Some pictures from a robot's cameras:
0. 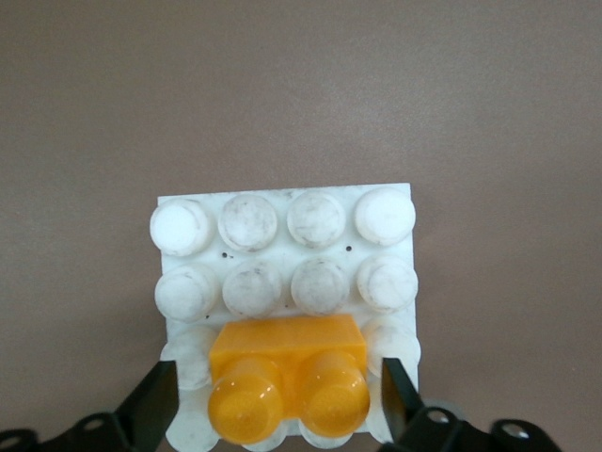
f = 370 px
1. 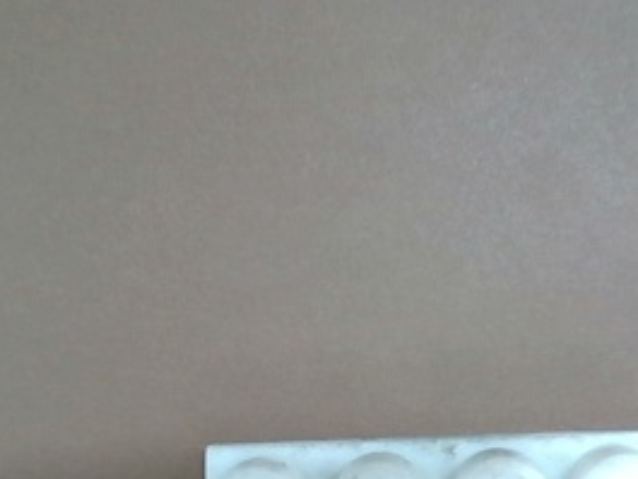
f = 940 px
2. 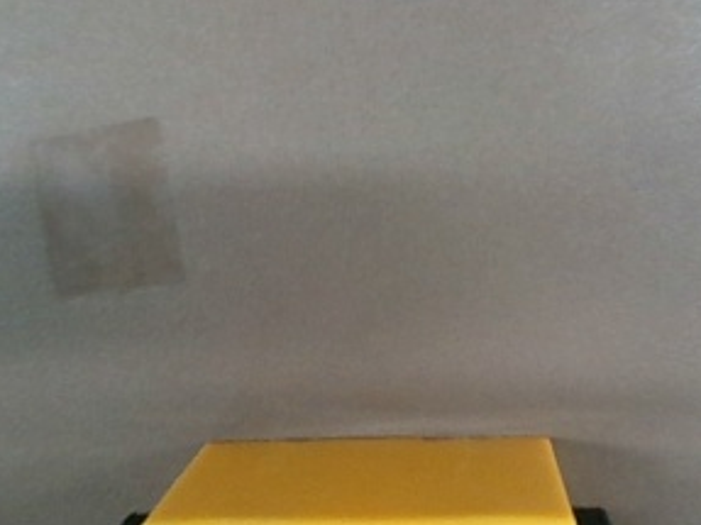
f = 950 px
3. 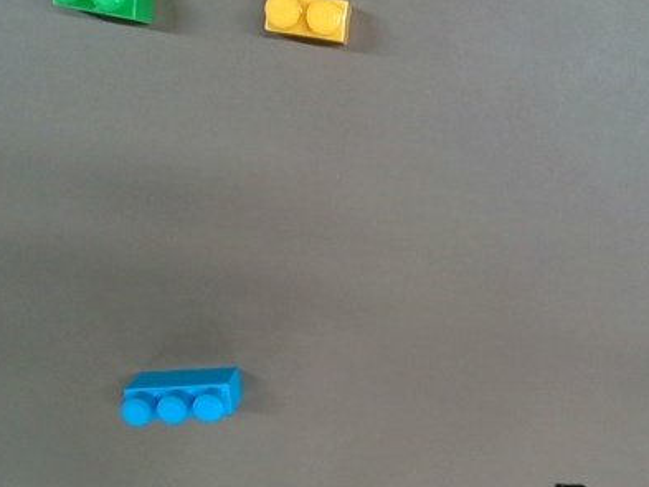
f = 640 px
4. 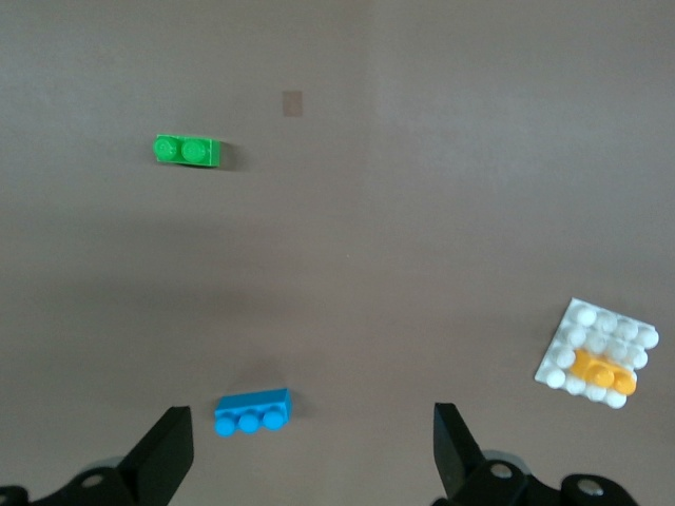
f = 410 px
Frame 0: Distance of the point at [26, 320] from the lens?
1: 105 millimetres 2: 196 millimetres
2
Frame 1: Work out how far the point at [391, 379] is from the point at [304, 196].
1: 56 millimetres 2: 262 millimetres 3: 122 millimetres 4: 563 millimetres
1
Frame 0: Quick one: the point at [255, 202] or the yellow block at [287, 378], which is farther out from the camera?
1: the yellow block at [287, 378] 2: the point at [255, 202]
2
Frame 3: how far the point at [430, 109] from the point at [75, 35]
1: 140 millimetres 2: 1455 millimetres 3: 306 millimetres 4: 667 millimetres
3
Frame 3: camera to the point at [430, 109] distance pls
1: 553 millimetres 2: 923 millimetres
1
